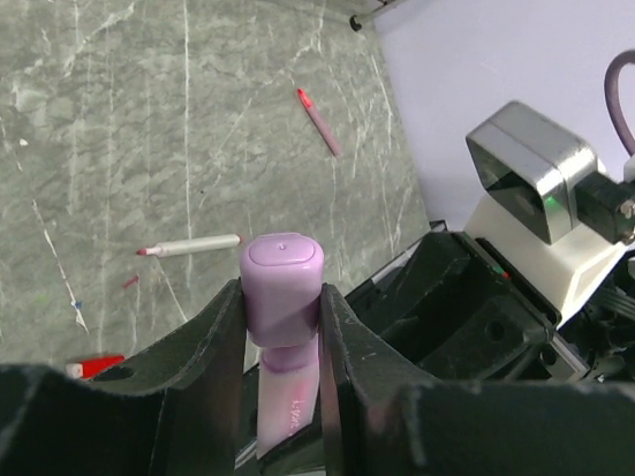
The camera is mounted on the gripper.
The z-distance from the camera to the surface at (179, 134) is forty-two centimetres.
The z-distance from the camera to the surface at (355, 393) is six centimetres.
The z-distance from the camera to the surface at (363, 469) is six centimetres.
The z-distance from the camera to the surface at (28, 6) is thirty-three centimetres.
